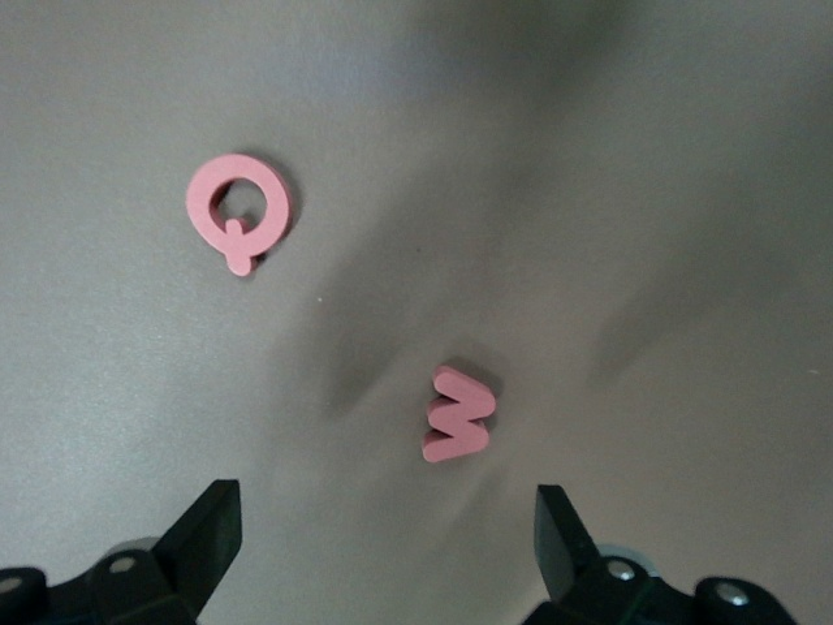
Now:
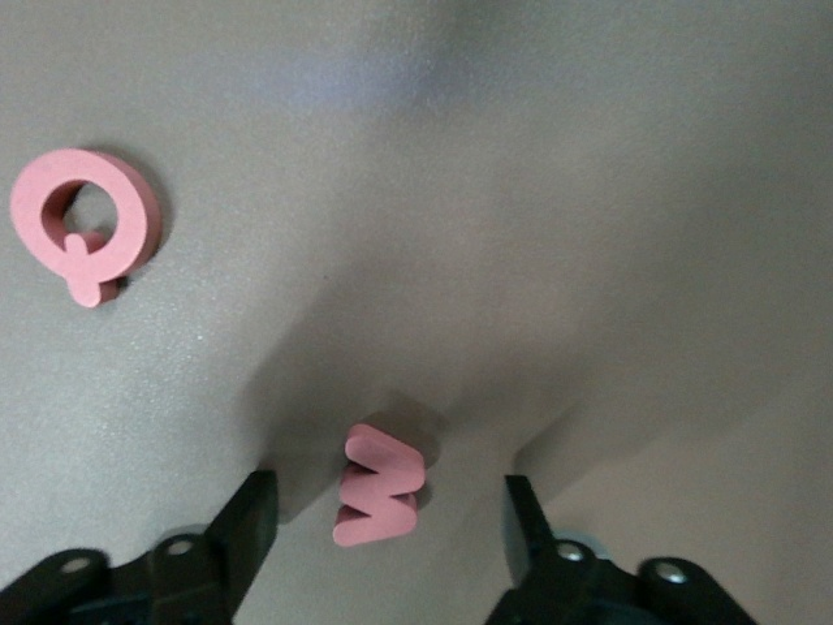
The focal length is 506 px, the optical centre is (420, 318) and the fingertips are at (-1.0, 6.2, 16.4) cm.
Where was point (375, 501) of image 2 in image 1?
[456, 425]
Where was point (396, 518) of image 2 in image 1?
[473, 438]
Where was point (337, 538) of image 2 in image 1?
[426, 456]
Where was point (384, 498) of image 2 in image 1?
[463, 422]
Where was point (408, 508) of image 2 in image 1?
[482, 430]
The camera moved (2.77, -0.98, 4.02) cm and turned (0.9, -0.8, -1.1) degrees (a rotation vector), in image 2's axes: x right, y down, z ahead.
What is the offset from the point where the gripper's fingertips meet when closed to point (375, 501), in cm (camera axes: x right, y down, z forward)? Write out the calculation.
Same point in image 1: (456, 425)
Lens distortion: small
With the camera's turn undone = (456, 425) rotated by (-0.9, 0.8, 1.1) degrees = (461, 434)
Shift in x = 461 - 375 = 86 px
Pixels from centre = 461 - 420 = 41 px
Depth = (focal length * move right - pixels from centre * move ahead) / shift = (506 * 2.77 - 41 * 4.02) / 86 = (1401.62 - 164.82) / 86 = 1236.8 / 86 = 14.4 cm
Right of the camera = (x - centre x) * depth / focal length = (375 - 420) * 14.4 / 506 = -1.3 cm
Down from the camera = (y - centre y) * depth / focal length = (501 - 318) * 14.4 / 506 = 5.2 cm
Offset = (right, down, depth) - fingertips = (-1.3, 5.2, 14.4) - (-1.0, 6.2, 16.4) = (-0.3, -1.0, -2.0) cm
If I closed now, would that point be between the fingertips? maybe
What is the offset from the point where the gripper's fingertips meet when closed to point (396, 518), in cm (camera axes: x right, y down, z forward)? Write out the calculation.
Same point in image 1: (473, 438)
Lens distortion: small
With the camera's turn undone = (473, 438) rotated by (-0.9, 0.8, 1.1) degrees = (478, 448)
Shift in x = 478 - 396 = 82 px
Pixels from centre = 478 - 420 = 58 px
Depth = (focal length * move right - pixels from centre * move ahead) / shift = (506 * 2.77 - 58 * 4.02) / 82 = (1401.62 - 233.16) / 82 = 1168.46 / 82 = 14.2 cm
Right of the camera = (x - centre x) * depth / focal length = (396 - 420) * 14.2 / 506 = -0.7 cm
Down from the camera = (y - centre y) * depth / focal length = (518 - 318) * 14.2 / 506 = 5.6 cm
Offset = (right, down, depth) - fingertips = (-0.7, 5.6, 14.2) - (-1.0, 6.2, 16.4) = (0.3, -0.6, -2.2) cm
If I closed now, would that point be between the fingertips? yes
